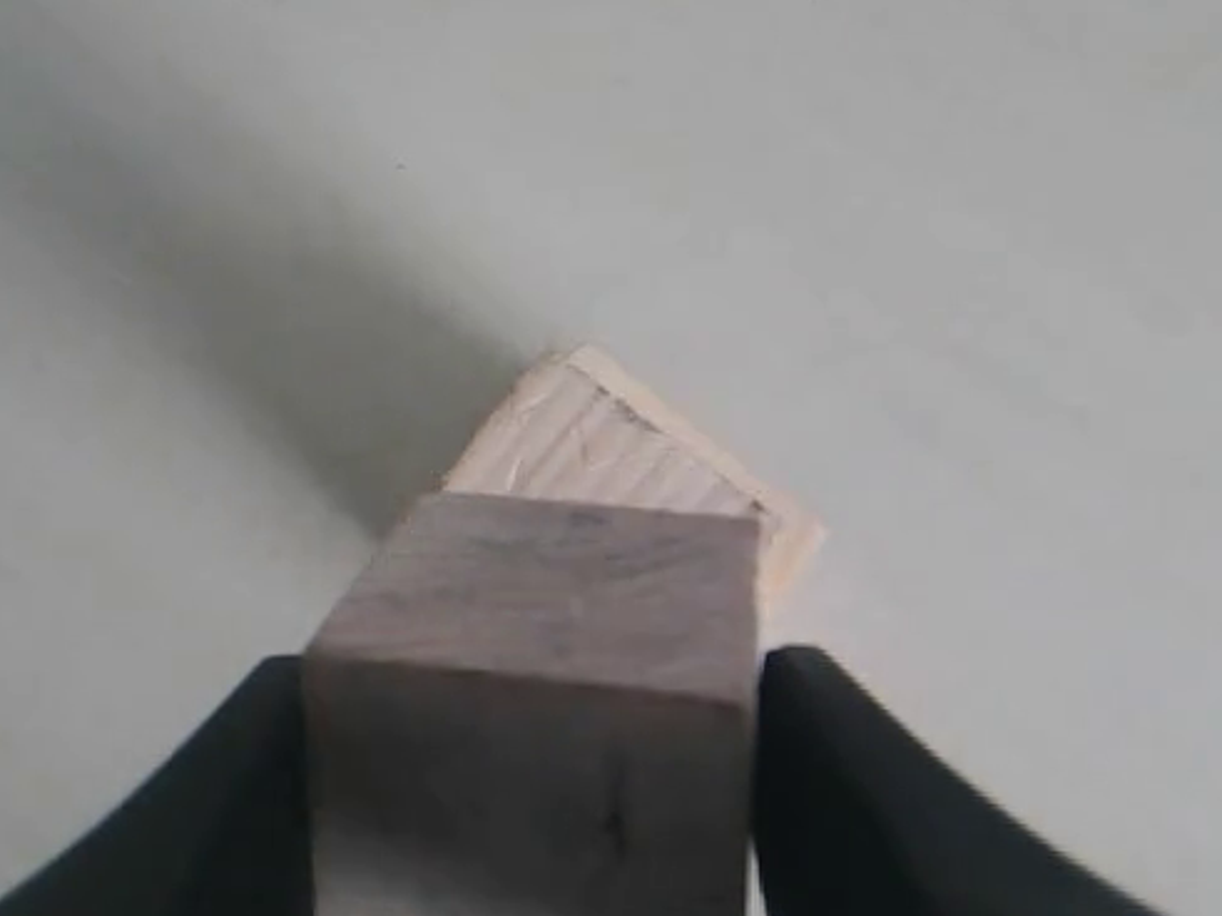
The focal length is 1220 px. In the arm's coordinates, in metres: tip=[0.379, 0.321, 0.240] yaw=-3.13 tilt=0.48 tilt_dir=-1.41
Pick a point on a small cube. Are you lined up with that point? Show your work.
Small cube: at (536, 797)
Where the gripper would land: (542, 747)
Offset right in the picture ≈ 0.000 m
Offset up in the picture ≈ -0.001 m
Picture right, in the arm's axes = (cos(yaw), sin(yaw)) = (cos(-3.13), sin(-3.13)) = (-1.000, -0.012)
Picture up, in the arm's axes = (-sin(yaw), cos(yaw)) = (0.012, -1.000)
Move = offset right * picture right + offset up * picture up = 0.000 * (-1.000, -0.012) + (-0.001) * (0.012, -1.000) = (0.000, 0.001) m
Goal = tip + move = (0.379, 0.321) + (0.000, 0.001) = (0.379, 0.322) m
Distance to move = sqrt(0.000^2 + 0.001^2) = 0.001 m
Lined up (within 0.02 m)? 0.001 < 0.02, so yes
